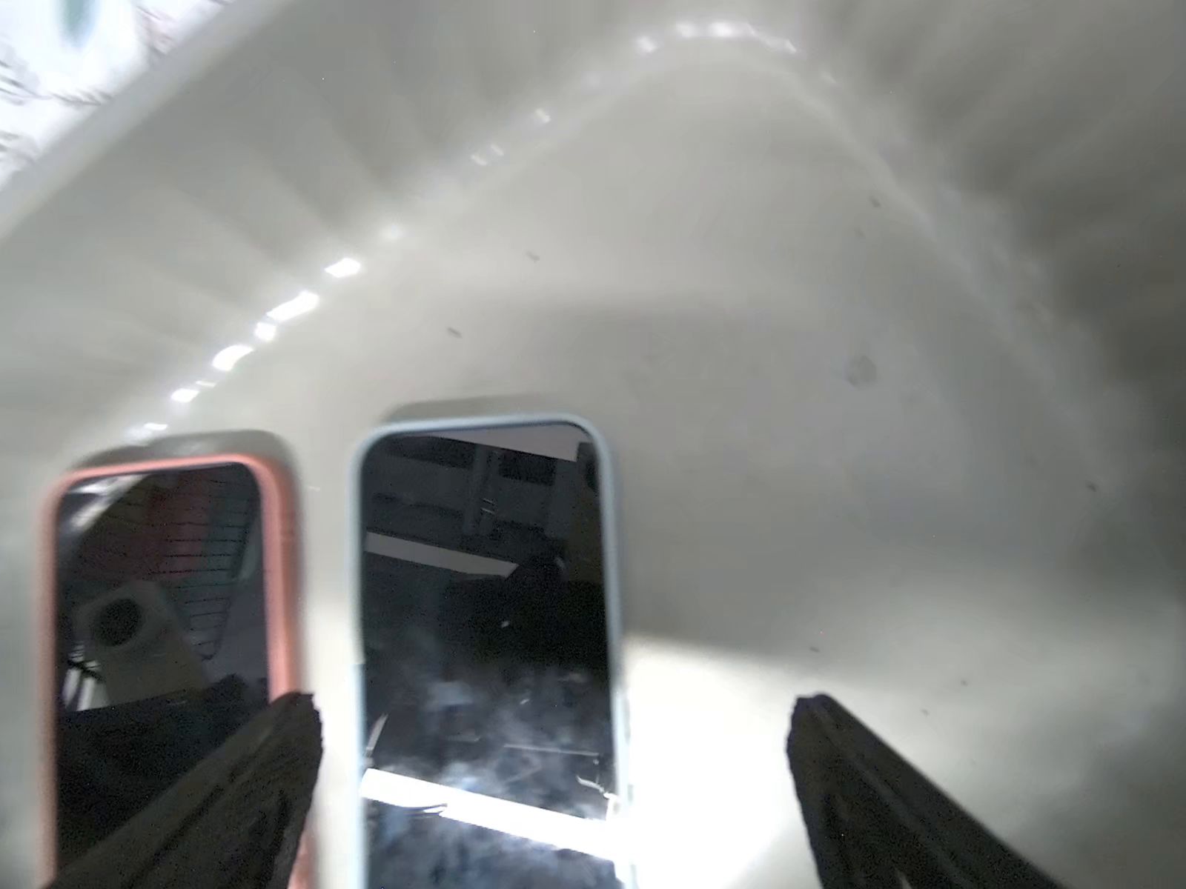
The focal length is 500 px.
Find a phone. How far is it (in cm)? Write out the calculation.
Location: (494, 785)
Endpoints: (364, 655), (616, 651)
Size in pixels = √((616 - 364)² + (655 - 651)²) = 252 px
Real size ≈ 7.2 cm
Distance from the camera = focal length · real size / size in pixels = 500 · 7.2 / 252 = 14.3 cm
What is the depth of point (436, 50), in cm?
11.8
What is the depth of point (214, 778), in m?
0.070
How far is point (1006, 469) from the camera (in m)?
0.129
